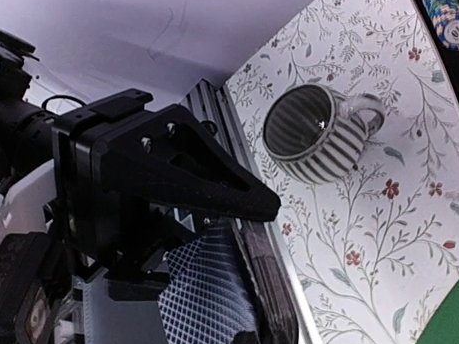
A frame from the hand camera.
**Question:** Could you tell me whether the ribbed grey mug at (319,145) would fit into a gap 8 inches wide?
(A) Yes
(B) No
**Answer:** A

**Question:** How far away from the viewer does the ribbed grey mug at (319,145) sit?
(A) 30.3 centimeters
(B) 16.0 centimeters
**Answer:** A

